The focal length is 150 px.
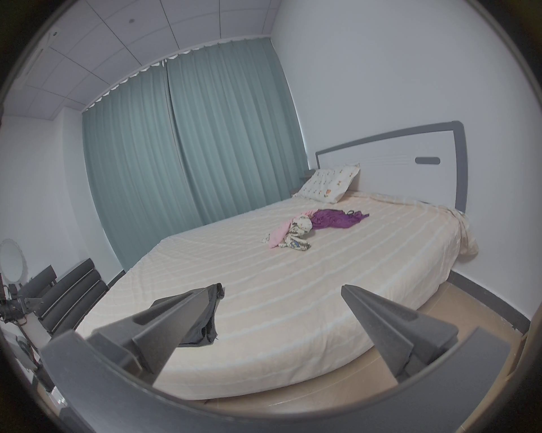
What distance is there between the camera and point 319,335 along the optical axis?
277 millimetres

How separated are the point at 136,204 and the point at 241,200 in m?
1.532

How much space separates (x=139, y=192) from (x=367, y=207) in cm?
254.5

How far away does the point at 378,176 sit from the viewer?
89.3 cm

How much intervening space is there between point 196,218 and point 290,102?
6.641ft

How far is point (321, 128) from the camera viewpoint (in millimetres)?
1374

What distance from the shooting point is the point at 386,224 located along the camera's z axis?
0.606 meters

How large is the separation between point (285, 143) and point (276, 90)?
2.576 ft

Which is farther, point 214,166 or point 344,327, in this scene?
point 214,166

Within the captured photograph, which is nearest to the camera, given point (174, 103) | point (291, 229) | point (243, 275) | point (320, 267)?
point (320, 267)

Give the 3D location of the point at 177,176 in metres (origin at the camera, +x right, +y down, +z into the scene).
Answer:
(-1.196, -0.526, 1.646)

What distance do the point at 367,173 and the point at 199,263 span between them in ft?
4.317

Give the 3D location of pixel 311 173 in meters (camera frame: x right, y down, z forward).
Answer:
(0.520, -0.550, 1.785)

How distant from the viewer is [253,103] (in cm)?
160.7

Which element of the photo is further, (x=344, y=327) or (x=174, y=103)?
(x=174, y=103)

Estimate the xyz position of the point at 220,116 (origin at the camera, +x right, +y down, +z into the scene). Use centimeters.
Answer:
(-63.7, -127.2, 157.3)

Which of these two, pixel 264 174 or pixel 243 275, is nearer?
pixel 243 275

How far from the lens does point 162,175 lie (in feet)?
5.244

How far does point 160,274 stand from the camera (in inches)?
27.50

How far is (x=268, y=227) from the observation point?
1006 millimetres

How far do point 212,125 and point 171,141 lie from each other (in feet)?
1.870

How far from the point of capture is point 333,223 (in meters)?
0.746

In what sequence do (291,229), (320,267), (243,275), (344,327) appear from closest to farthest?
(344,327) < (320,267) < (243,275) < (291,229)
